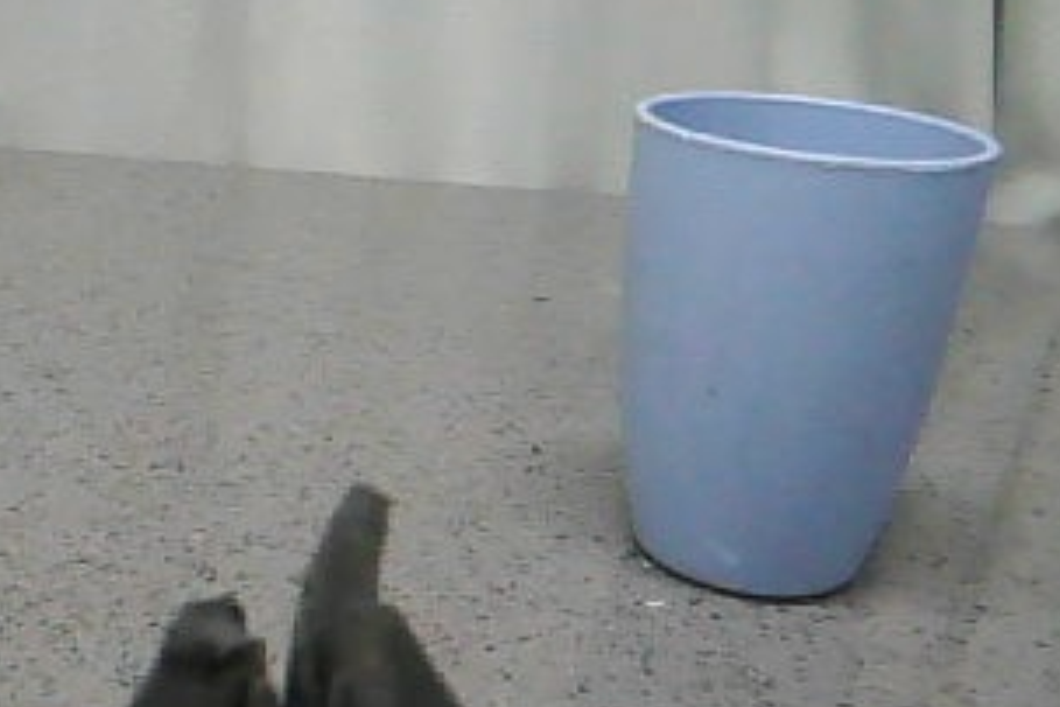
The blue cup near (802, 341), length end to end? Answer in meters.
0.122
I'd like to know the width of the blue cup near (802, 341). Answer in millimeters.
68
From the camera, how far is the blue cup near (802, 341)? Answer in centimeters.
36.4
